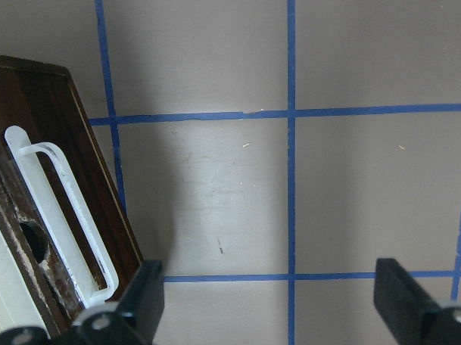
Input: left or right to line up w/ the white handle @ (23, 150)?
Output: Going by the photo, left.
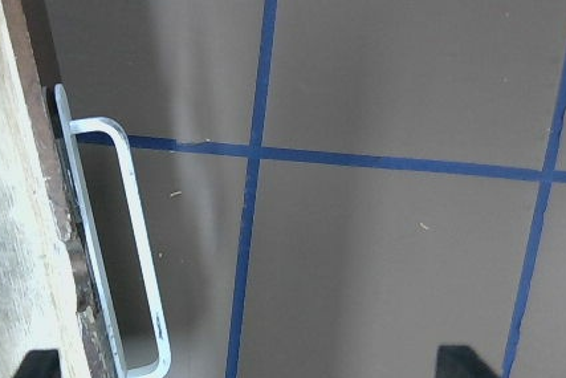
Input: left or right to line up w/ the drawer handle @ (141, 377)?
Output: Going by the photo, left.
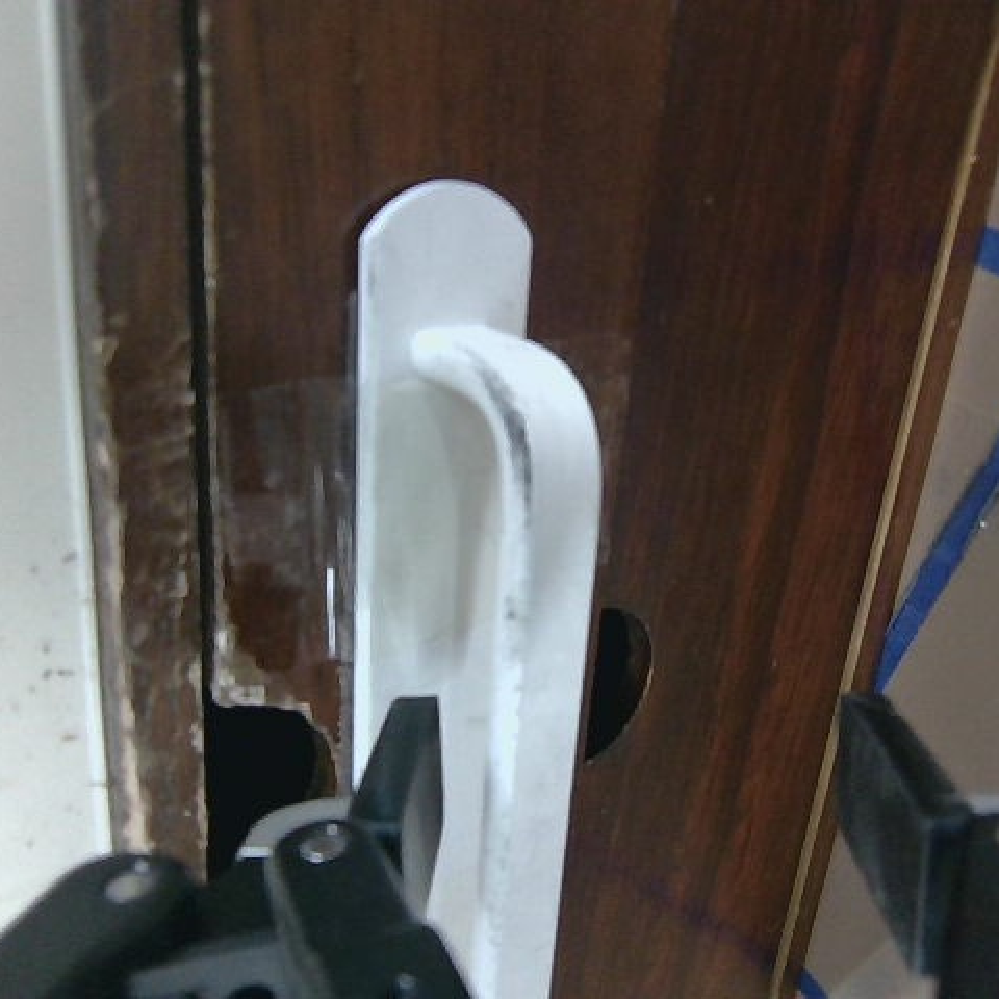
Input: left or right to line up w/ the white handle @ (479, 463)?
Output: Going by the photo, left.
